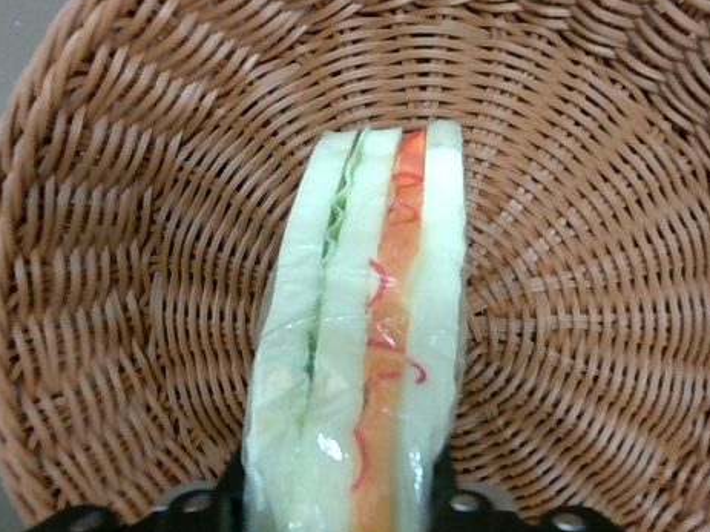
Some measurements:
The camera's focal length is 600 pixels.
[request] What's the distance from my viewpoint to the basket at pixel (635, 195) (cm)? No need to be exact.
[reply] 20 cm
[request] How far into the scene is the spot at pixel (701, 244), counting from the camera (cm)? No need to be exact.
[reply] 20 cm
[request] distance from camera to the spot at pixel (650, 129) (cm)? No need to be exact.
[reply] 20 cm
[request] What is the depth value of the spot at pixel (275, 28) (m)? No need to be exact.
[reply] 0.20 m
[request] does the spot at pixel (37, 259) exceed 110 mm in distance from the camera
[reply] Yes
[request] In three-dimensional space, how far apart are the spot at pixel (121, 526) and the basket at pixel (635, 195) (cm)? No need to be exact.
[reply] 18 cm
